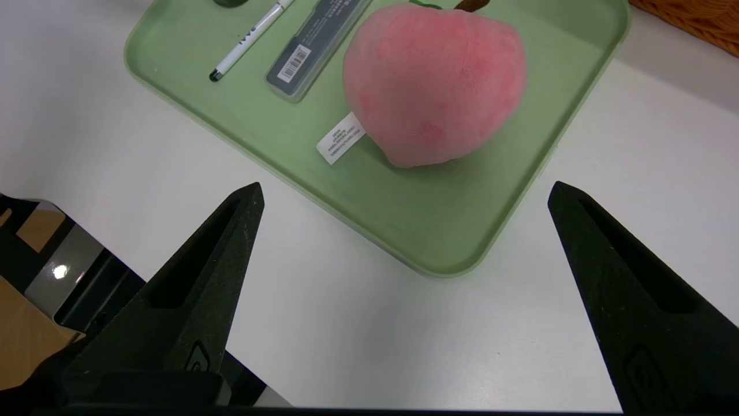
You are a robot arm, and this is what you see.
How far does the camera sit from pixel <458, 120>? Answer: approximately 23.5 cm
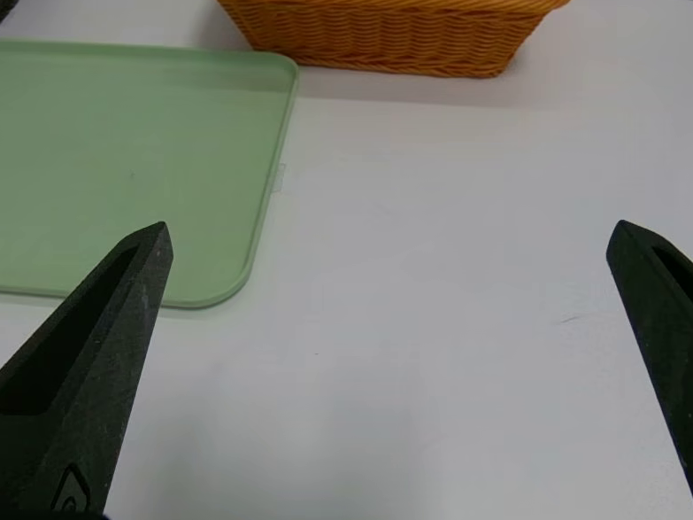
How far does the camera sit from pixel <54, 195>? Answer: approximately 40.9 cm
